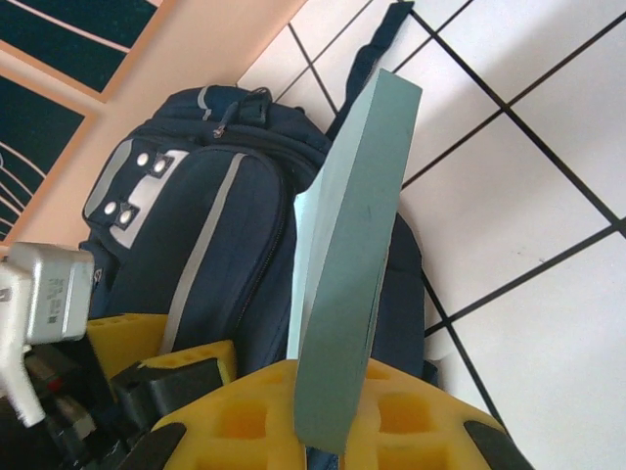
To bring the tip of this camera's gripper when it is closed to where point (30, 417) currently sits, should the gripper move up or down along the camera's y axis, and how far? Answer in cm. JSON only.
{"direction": "down", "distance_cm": 4.4}

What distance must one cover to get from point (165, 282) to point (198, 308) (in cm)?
5.6

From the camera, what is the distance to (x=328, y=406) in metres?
0.064

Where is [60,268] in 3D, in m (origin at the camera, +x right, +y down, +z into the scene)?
(-0.115, 0.013, 0.174)

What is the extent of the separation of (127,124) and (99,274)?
0.256m

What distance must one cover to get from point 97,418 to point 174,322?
86 millimetres

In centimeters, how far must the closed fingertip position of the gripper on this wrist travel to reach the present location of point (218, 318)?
16.0

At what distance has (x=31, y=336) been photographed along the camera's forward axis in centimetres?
16.8

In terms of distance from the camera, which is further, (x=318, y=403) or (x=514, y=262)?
(x=514, y=262)

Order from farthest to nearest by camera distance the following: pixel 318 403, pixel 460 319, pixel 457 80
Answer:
pixel 457 80 > pixel 460 319 > pixel 318 403

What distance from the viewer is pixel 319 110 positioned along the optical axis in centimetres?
37.1

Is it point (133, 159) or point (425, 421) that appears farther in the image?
point (133, 159)

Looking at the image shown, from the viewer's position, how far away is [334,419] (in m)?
0.064

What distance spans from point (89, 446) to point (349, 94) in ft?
1.013

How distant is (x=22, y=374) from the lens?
166 mm

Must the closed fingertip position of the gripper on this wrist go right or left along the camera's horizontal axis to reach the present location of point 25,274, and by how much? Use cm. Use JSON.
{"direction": "left", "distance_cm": 12.5}

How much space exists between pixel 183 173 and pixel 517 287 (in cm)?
26.2

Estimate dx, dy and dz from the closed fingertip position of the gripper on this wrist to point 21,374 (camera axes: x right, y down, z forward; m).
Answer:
(-0.129, 0.024, 0.073)

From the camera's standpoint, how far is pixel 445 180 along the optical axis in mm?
259

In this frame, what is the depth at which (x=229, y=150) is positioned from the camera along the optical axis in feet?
0.956

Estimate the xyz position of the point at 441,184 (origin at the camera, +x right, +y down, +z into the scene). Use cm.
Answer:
(8.7, -3.7, 26.0)

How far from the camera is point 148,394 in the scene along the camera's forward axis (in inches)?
6.98

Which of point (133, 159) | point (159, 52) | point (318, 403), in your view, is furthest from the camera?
point (159, 52)

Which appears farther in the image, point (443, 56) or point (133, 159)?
point (133, 159)

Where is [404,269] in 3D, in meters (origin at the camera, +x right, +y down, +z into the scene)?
(0.054, 0.018, 0.228)

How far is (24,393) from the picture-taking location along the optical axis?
0.167 metres

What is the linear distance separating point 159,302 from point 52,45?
364 millimetres
